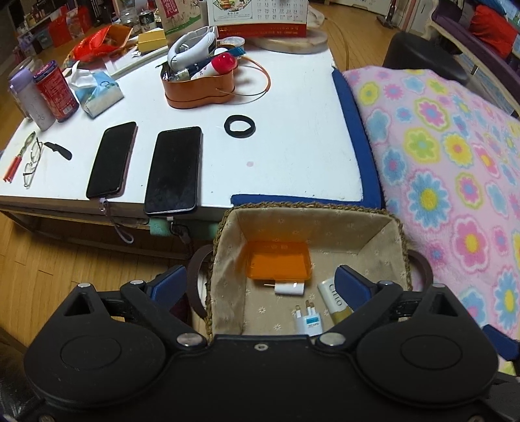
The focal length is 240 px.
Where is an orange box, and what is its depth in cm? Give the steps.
Location: (284, 261)
Endpoints: (247, 260), (310, 262)
Size in pixels = sqrt((310 - 247)^2 + (262 - 260)^2) = 63 px
Physical size ≈ 8.8 cm
Distance = focal length * physical size / size in pixels = 240 * 8.8 / 63 = 33.5 cm
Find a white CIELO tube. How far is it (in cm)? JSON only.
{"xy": [338, 309], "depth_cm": 30.1}
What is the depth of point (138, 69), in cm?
49.9
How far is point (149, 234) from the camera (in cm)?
58.7
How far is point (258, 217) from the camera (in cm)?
29.5
